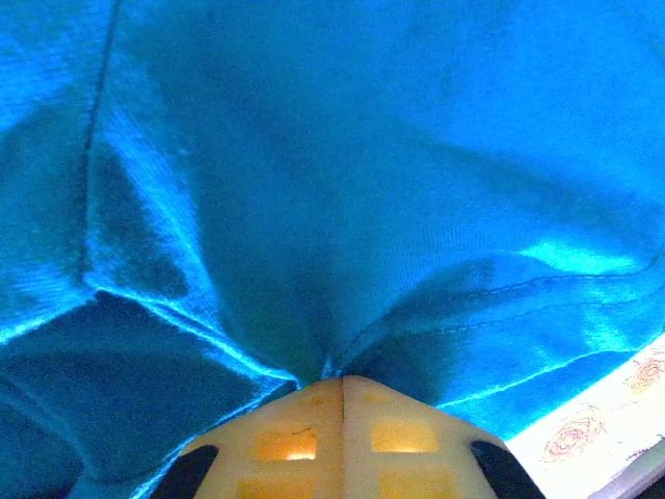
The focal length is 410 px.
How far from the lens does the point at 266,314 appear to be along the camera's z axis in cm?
8.1

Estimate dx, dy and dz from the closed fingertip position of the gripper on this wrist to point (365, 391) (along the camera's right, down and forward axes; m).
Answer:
(0.004, -0.006, -0.011)

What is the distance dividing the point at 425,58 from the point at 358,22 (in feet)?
0.05

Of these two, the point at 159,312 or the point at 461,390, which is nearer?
the point at 159,312

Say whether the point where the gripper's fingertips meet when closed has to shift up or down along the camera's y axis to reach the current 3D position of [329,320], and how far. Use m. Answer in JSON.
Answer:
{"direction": "up", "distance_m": 0.019}

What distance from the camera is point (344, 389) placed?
3.28 inches

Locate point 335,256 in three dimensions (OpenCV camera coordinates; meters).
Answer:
(0.000, 0.001, 0.082)

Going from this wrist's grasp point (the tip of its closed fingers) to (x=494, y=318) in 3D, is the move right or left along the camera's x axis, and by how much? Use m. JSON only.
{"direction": "right", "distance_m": 0.037}

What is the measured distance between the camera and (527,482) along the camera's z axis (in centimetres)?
5.4

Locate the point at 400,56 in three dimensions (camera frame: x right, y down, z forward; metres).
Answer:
(0.011, -0.033, 0.069)

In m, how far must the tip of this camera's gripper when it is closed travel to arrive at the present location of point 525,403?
0.06

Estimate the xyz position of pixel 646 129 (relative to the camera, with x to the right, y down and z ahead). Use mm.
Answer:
(75, -29, 97)

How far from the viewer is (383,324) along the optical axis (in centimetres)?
9.1

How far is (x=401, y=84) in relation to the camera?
7.1 centimetres

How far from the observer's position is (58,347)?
0.07 metres

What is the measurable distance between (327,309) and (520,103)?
2.29 inches

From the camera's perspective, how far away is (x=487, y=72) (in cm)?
7.7

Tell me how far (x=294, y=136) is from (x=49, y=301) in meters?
0.05

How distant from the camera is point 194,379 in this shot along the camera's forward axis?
0.269 ft

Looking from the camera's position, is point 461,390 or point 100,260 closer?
point 100,260

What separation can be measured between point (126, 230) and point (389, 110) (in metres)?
0.05

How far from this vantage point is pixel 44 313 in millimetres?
64

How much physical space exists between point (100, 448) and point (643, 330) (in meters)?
0.14

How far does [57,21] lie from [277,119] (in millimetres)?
31

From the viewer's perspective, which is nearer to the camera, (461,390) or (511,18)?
(511,18)
